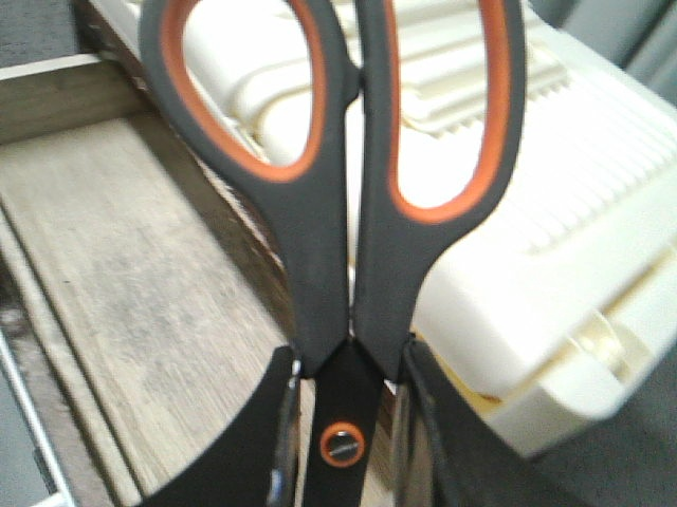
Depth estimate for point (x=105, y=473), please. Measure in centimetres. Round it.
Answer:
Around 21cm.
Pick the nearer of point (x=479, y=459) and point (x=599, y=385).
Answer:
Point (x=479, y=459).
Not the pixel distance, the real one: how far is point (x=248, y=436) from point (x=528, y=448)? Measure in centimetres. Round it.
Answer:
Around 15cm.
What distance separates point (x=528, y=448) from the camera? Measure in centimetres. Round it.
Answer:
Around 19cm.
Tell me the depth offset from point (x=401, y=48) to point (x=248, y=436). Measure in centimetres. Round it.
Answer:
Around -19cm.
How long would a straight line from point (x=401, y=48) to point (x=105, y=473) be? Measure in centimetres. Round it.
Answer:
Around 24cm.
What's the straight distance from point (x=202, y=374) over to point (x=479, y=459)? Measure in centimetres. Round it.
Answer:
Around 23cm.
